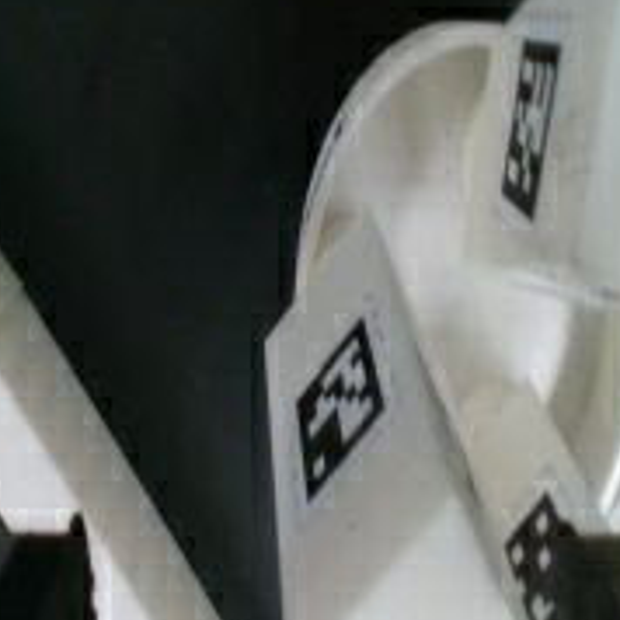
The tagged leg at pixel 343,402 has a depth from the camera of 12 cm.
The range from the camera to point 22,297 is 18 cm.
The Euclidean distance from the tagged leg at pixel 343,402 to point 22,297 measures 13 cm.
Point 475,283 appears at a camera distance of 18 cm.
The depth of point 294,102 is 18 cm.
